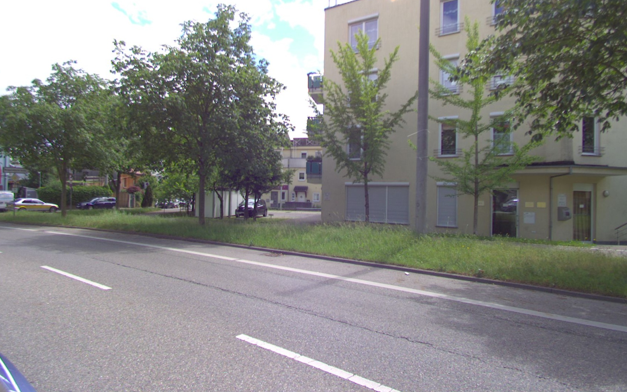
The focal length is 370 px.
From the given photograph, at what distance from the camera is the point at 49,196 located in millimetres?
36985

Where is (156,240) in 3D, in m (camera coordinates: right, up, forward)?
(-5.51, -1.54, 12.77)

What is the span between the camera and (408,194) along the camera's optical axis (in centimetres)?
1881

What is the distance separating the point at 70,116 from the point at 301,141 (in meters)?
36.2

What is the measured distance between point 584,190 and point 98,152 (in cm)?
2343

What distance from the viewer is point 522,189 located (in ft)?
53.1

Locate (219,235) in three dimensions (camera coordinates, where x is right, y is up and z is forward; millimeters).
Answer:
(-3194, -1311, 12423)

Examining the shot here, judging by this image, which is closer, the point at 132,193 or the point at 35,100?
the point at 35,100

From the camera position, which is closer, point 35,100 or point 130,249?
point 130,249

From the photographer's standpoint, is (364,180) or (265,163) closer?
(265,163)

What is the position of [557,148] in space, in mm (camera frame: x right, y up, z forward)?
(9536, 1838, 14850)

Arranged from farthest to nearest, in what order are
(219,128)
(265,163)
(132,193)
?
1. (132,193)
2. (265,163)
3. (219,128)

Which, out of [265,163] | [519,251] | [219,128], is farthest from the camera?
[265,163]

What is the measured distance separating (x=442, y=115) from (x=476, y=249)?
10.8 meters

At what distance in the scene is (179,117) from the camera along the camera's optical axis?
11.8m

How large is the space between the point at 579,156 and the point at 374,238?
36.7 feet

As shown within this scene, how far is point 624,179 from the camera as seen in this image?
53.9 feet

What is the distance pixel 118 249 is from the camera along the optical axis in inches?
406

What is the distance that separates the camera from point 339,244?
10.4m

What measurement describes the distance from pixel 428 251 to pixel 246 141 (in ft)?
22.5

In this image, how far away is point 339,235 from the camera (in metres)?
11.2

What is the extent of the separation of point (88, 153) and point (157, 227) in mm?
9119

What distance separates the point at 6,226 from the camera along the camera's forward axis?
721 inches
